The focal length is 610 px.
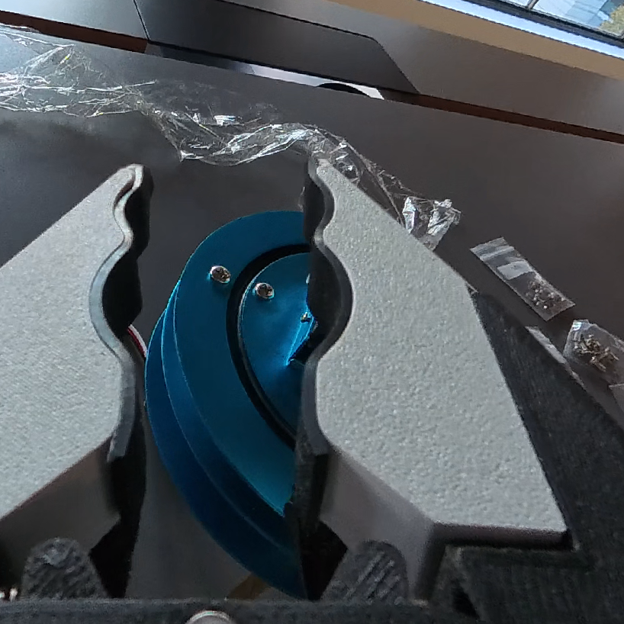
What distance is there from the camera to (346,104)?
1.529 feet

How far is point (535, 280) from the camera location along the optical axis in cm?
41.6

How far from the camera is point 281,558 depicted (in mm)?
158

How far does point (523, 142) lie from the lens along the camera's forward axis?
22.57 inches

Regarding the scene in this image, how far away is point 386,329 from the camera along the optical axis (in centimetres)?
9.0

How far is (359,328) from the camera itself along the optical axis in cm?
9.0

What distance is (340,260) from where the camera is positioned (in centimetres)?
10.2

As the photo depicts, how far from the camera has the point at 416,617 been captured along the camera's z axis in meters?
0.058

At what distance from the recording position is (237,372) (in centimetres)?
16.4
